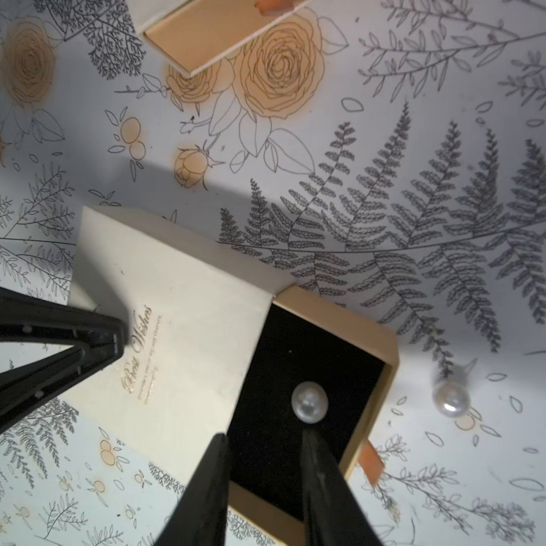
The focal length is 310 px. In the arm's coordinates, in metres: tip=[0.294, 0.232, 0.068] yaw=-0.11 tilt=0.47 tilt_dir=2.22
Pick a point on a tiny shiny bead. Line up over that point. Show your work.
Tiny shiny bead: pixel (308, 396)
Going straight down, the gripper lands at: (285, 407)
Offset right in the image ≈ 0.009 m
Offset up in the image ≈ 0.007 m
Image right, in the arm's axes = (cos(yaw), sin(yaw)) = (cos(-0.11), sin(-0.11)) = (0.994, -0.110)
Image up, in the arm's axes = (-sin(yaw), cos(yaw)) = (0.110, 0.994)
Move = offset right × image right + offset up × image up = 0.009 × (0.994, -0.110) + 0.007 × (0.110, 0.994) = (0.010, 0.006) m
Goal = tip + move = (0.294, 0.232) + (0.010, 0.006) = (0.304, 0.238) m
Distance to move = √(0.010² + 0.006²) = 0.012 m
Lined up to begin with (within 0.02 m)? 0.012 < 0.02, so yes
